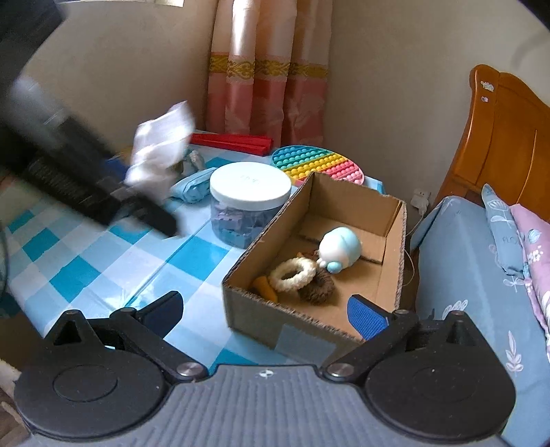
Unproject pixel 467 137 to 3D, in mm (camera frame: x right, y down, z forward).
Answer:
(786, -390, 724)

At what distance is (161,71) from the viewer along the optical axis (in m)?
0.503

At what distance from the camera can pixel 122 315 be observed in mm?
80

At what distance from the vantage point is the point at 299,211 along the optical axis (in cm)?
33.1

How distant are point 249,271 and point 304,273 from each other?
5.3cm

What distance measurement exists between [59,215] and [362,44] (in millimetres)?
1205

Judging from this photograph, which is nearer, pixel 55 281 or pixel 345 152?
pixel 55 281

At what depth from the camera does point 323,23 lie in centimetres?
71.5

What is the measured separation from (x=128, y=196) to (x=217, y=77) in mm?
734

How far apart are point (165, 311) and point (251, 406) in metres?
0.079

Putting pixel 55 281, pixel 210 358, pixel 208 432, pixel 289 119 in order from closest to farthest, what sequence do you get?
pixel 208 432 → pixel 210 358 → pixel 55 281 → pixel 289 119

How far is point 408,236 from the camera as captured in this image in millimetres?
1113

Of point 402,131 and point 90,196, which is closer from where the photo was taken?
point 90,196

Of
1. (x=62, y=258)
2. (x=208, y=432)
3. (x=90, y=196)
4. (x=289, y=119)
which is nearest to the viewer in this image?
(x=208, y=432)

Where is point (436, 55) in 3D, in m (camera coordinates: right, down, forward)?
(0.725, -0.774, 0.707)

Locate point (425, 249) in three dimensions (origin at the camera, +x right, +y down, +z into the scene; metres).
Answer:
(0.652, 0.054, 0.918)

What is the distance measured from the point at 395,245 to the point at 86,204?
0.285 meters

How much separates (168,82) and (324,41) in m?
0.653

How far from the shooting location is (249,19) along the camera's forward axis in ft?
1.506

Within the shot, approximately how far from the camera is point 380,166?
3.676 feet

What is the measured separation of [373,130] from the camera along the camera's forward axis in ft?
3.416

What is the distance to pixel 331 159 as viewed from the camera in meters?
0.542

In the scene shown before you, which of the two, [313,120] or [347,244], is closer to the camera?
[347,244]
